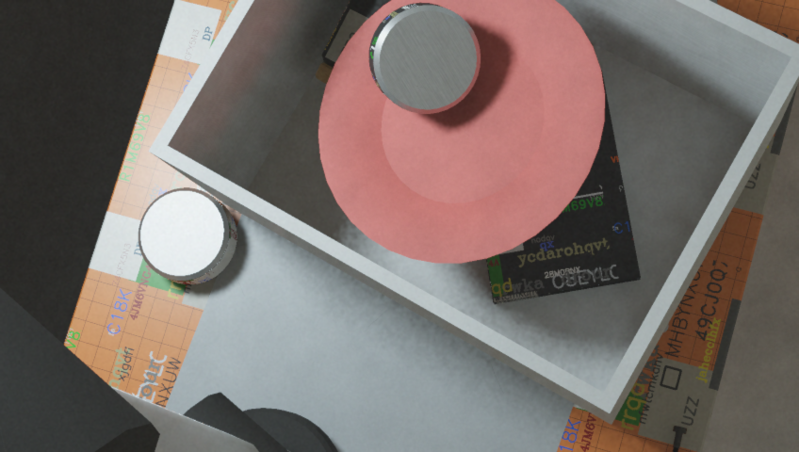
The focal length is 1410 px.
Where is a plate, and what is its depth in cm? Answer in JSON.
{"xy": [472, 147], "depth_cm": 112.0}
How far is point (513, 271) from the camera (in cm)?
122.4
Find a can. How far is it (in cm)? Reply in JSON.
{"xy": [424, 57], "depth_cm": 109.2}
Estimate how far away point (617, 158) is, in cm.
122.8
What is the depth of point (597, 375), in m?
1.212
